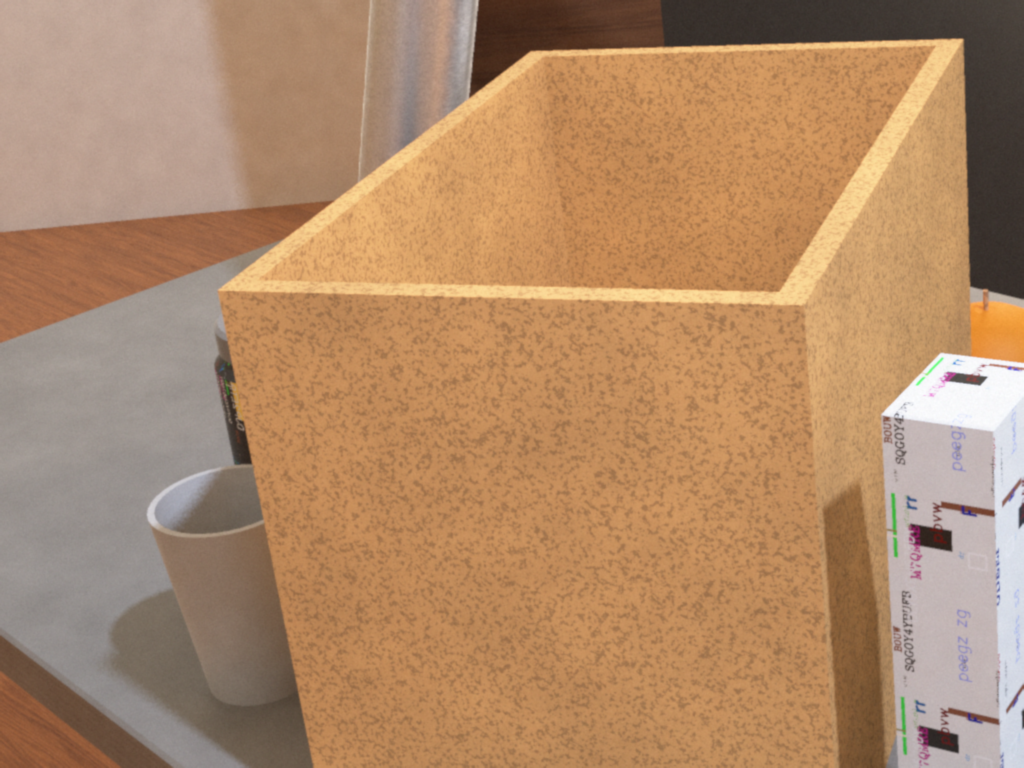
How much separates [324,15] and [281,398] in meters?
2.797

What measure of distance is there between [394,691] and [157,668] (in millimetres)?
199

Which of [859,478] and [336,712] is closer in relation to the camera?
[859,478]

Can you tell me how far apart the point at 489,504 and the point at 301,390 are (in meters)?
0.075

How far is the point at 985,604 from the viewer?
0.551m

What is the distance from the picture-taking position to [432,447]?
618 millimetres

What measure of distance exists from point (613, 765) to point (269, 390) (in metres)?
0.177

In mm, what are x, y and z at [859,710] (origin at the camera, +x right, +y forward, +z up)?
(121, 649, -114)

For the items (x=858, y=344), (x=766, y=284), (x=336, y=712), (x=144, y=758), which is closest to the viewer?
(x=858, y=344)

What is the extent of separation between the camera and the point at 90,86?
3.425m

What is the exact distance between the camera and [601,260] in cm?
89.5

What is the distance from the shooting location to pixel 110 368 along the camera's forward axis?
1.171 m

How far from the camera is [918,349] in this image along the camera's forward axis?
2.388ft

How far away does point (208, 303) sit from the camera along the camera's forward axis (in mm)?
1258

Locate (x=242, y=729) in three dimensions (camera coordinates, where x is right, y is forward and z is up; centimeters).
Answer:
(-11.3, 77.7, -14.5)

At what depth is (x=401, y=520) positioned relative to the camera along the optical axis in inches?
25.03

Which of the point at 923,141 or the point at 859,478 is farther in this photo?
the point at 923,141

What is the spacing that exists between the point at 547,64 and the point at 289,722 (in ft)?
1.055

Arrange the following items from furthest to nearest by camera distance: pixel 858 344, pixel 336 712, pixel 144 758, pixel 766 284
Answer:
pixel 766 284 → pixel 144 758 → pixel 336 712 → pixel 858 344

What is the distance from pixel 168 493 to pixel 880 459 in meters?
0.307

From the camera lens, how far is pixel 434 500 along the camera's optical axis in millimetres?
627

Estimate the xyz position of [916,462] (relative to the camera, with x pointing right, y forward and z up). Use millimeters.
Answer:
(119, 544, -23)

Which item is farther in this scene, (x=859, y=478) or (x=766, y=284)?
(x=766, y=284)
